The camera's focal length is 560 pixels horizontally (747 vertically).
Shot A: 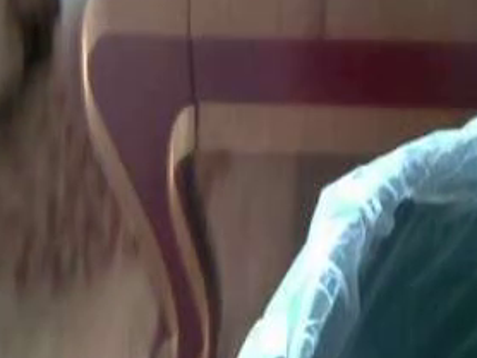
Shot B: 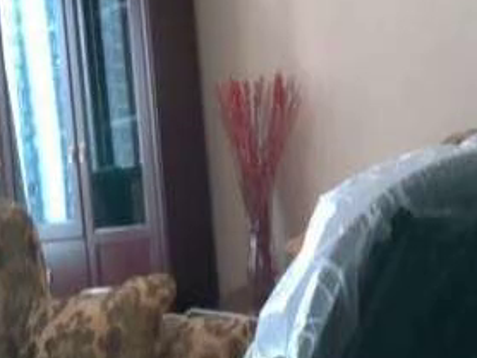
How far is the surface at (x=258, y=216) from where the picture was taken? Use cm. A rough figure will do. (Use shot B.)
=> About 259 cm.
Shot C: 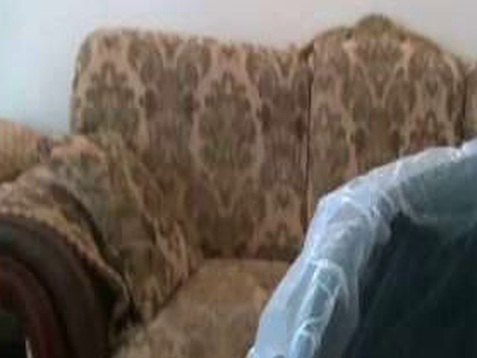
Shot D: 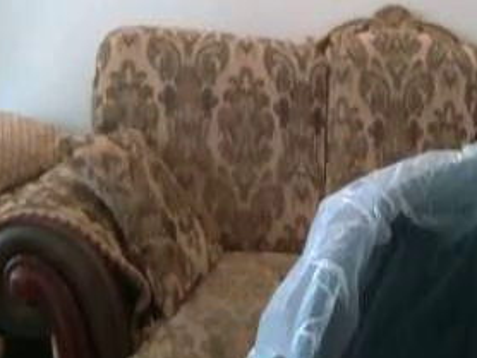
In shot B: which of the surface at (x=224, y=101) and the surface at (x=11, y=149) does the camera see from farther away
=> The surface at (x=11, y=149), I'd say.
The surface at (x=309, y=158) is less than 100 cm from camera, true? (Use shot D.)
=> No
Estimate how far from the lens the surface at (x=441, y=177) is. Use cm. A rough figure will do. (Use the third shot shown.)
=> About 24 cm from the camera.
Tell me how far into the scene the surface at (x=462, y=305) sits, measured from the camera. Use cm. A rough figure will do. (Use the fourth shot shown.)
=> That's 27 cm.
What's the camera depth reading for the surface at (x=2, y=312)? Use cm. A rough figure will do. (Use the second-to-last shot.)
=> Maybe 121 cm.
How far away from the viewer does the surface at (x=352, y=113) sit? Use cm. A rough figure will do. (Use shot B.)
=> The surface at (x=352, y=113) sits about 258 cm away.
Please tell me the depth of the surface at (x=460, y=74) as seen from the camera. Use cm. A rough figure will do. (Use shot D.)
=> Somewhere near 188 cm.
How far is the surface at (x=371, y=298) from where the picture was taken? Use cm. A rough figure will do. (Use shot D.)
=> Around 24 cm.
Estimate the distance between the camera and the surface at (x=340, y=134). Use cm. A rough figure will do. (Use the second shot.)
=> Roughly 262 cm.
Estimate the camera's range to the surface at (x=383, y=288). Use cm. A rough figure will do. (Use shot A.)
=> Its depth is about 24 cm.
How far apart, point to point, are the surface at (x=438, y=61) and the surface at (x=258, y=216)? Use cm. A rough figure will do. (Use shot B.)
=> roughly 96 cm
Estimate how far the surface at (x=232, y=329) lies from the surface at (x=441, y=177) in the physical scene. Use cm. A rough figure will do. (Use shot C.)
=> My estimate is 111 cm.
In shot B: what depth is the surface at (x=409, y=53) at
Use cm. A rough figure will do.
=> I'd say 246 cm.
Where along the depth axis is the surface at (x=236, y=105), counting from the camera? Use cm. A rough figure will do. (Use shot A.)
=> The camera is 58 cm from the surface at (x=236, y=105).
